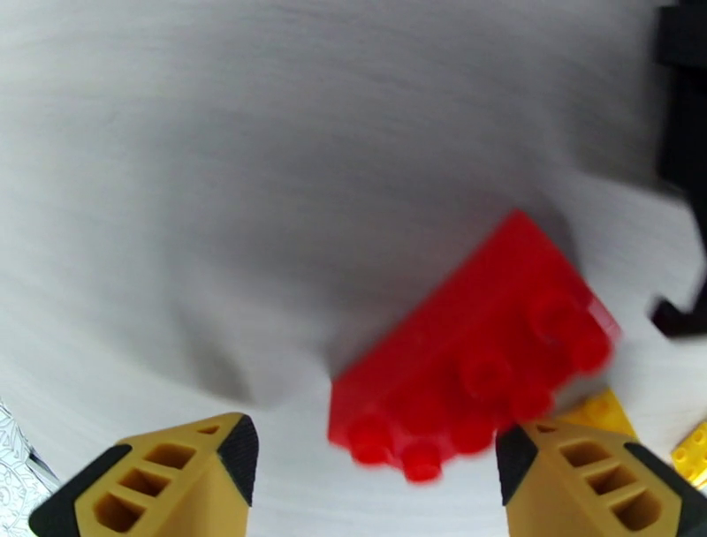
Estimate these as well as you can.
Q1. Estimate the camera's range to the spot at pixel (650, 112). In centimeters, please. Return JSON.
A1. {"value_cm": 5.8}

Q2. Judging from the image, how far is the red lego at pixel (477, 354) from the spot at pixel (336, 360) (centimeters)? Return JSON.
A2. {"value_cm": 3.9}

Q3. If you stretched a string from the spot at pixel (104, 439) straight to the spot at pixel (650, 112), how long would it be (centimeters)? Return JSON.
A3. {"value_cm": 21.6}

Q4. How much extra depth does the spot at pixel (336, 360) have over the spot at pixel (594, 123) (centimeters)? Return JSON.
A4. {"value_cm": 2.7}

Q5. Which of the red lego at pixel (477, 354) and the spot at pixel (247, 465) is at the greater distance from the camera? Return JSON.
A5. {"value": "spot at pixel (247, 465)"}

